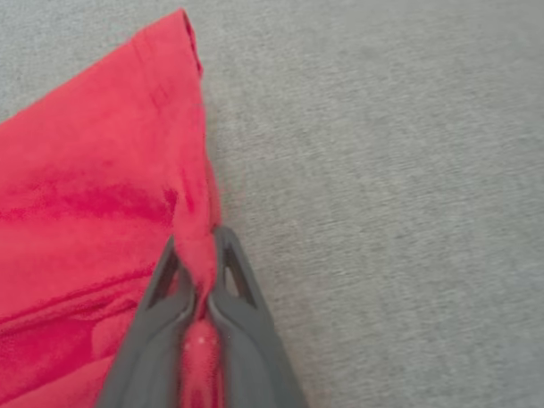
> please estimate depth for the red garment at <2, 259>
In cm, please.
13.7 cm
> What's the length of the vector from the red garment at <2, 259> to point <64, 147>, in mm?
46 mm
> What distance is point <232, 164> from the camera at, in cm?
16.7 cm
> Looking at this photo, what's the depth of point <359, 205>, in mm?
157 mm
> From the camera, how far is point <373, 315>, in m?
0.136 m
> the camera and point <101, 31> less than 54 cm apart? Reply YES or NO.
YES
